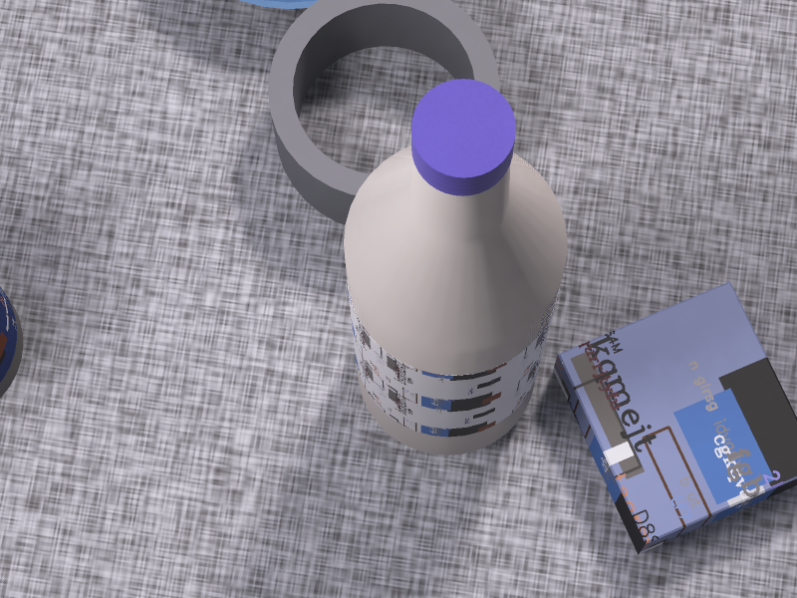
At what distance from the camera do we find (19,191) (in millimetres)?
914

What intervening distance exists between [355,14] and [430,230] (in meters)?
0.26

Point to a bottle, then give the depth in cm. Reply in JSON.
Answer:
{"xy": [453, 275], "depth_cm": 67.1}

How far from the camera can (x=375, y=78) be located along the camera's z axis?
0.93m

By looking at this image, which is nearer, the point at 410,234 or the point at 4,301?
the point at 410,234

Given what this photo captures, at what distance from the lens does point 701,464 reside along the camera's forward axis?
0.85 metres

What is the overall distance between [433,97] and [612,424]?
0.28m

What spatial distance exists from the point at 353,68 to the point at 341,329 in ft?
0.39

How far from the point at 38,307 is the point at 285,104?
5.49 inches

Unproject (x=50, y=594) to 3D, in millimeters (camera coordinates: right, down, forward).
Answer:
(-144, 122, 868)

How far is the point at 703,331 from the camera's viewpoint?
0.86 metres

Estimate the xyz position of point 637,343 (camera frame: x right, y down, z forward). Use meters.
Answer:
(0.098, 0.018, 0.863)

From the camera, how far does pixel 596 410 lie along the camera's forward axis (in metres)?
0.85

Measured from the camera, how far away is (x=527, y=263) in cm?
68.5

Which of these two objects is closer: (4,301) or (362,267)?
(362,267)

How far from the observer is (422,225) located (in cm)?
65.7

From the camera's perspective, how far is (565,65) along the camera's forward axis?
0.93 meters
